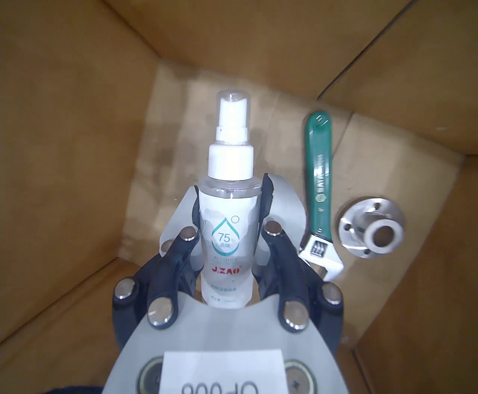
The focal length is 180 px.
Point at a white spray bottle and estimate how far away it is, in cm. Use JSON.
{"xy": [229, 192], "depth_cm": 9.7}
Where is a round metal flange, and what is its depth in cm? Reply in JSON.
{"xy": [371, 225], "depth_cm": 14.6}
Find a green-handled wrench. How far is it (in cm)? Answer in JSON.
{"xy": [319, 250], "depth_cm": 16.1}
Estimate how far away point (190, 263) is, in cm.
8.2
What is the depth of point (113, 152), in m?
0.15
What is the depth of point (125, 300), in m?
0.06
